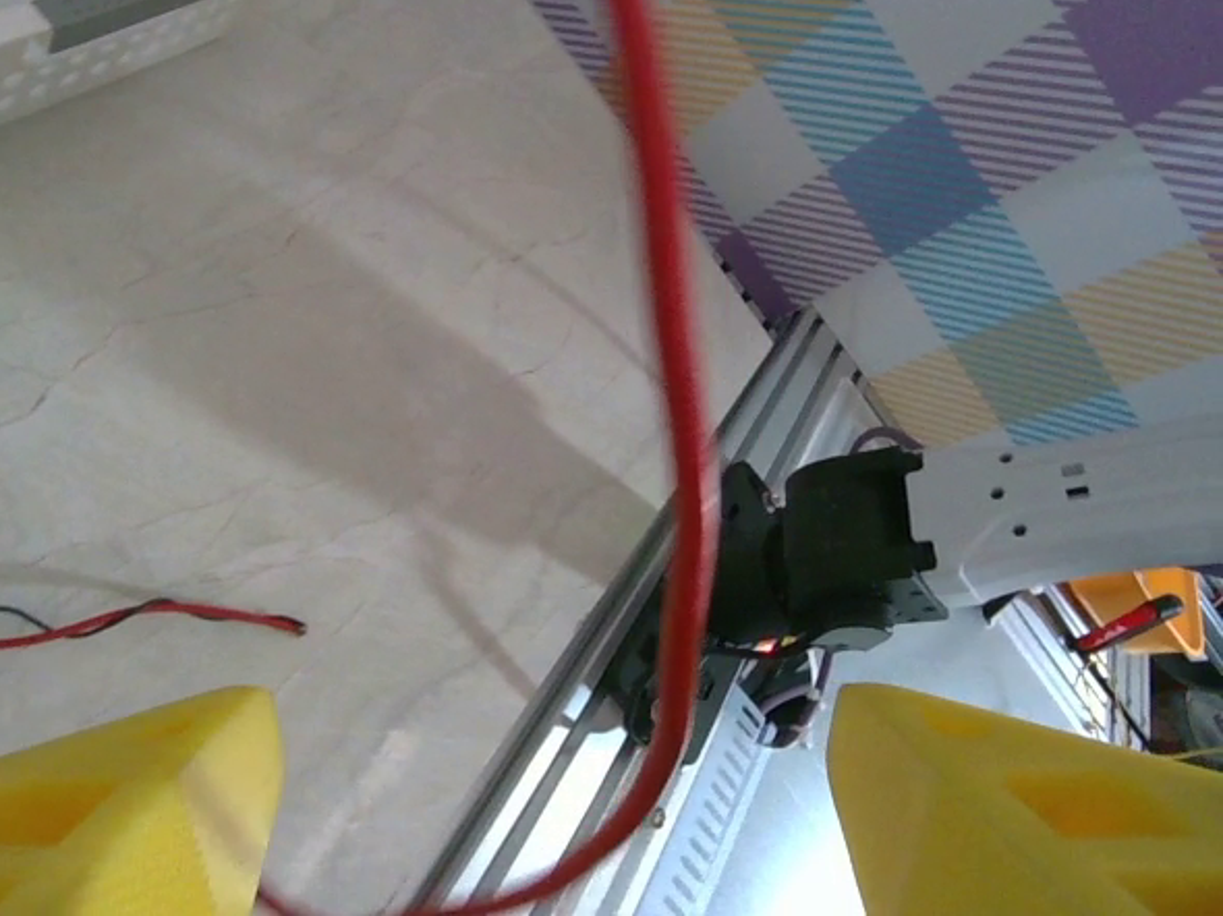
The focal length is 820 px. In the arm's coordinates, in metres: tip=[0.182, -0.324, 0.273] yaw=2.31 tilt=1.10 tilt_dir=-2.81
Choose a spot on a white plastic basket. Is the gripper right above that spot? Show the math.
White plastic basket: pixel (1, 77)
Spot straight below the gripper: (83, 815)
Gap right in the image ≈ -0.096 m
Gap up in the image ≈ 0.233 m
Image right, in the arm's axes = (cos(yaw), sin(yaw)) = (cos(2.31), sin(2.31)) = (-0.674, 0.739)
Image up, in the arm's axes = (-sin(yaw), cos(yaw)) = (-0.739, -0.674)
Move = gap right · image right + gap up · image up = -0.096 · (-0.674, 0.739) + 0.233 · (-0.739, -0.674) = (-0.107, -0.228) m
Target = tip + move = (0.182, -0.324) + (-0.107, -0.228) = (0.075, -0.552) m
Distance to move = √((-0.107)² + (-0.228)²) = 0.252 m
Lined up (within 0.02 m)? 0.252 ≥ 0.02, so no
